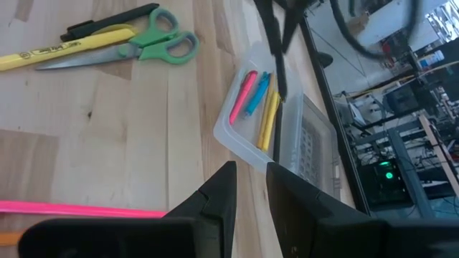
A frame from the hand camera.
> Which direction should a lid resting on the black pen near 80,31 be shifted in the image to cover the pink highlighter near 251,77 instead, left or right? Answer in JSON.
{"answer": "right"}
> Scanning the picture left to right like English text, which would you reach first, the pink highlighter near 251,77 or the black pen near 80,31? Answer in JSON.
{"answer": "the black pen"}
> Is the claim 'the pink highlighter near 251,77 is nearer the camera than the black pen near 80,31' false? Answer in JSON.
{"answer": "yes"}
